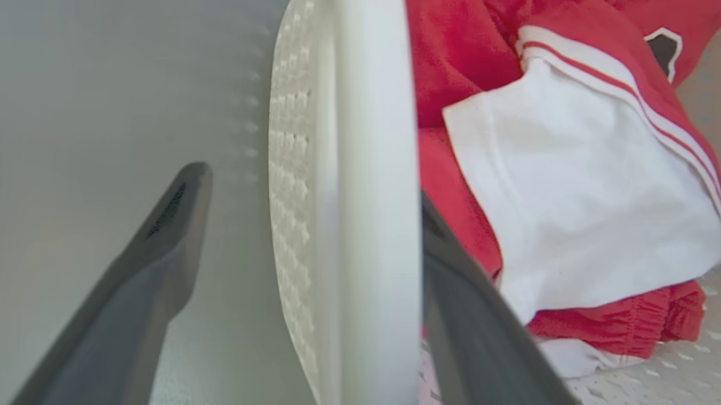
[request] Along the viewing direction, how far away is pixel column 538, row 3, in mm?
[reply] 192 mm.
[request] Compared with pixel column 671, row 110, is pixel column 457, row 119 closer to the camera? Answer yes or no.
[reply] Yes.
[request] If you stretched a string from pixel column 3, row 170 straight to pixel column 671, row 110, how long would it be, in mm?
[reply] 297 mm.
